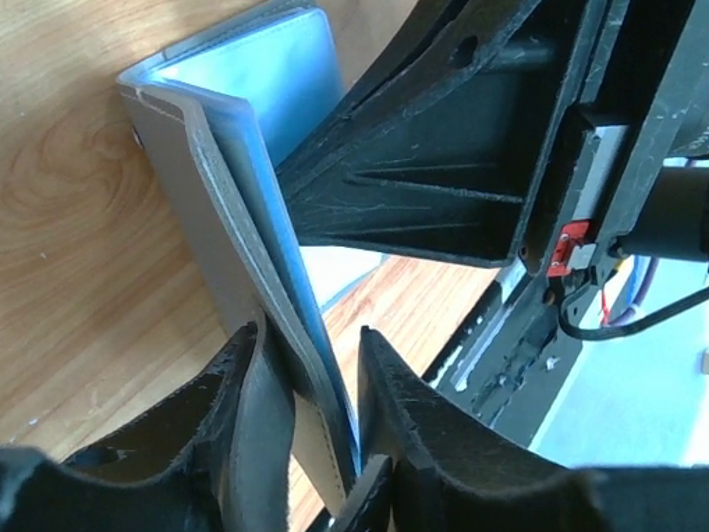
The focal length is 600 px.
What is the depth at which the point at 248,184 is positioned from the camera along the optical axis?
0.378ft

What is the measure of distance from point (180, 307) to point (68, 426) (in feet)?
0.148

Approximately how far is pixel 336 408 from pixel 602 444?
1.487 ft

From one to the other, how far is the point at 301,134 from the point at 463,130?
0.053m

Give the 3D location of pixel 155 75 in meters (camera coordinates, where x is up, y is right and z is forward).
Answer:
(0.051, -0.053, 0.157)

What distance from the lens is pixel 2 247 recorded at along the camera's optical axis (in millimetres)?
138

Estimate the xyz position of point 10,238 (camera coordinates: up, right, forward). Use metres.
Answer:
(0.007, -0.083, 0.139)

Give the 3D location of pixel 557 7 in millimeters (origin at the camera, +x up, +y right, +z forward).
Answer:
(59, 46, 139)

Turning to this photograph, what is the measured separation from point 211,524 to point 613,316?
45.9cm

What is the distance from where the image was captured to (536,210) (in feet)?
0.562

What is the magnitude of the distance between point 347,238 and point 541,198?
56 mm

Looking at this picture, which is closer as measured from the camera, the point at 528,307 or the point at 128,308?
the point at 128,308

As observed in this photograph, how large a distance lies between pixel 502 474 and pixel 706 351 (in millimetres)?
829

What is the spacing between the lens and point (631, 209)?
16.3 cm

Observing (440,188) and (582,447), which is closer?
(440,188)

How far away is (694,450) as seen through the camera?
0.818m

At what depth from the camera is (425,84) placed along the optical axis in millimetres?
150

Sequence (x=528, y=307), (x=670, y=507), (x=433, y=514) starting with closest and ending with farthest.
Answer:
(x=670, y=507), (x=433, y=514), (x=528, y=307)

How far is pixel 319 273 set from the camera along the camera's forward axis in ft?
0.715

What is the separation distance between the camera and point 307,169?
0.544ft

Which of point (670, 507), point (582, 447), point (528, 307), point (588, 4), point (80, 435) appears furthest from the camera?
point (582, 447)

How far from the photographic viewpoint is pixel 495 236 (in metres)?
0.183
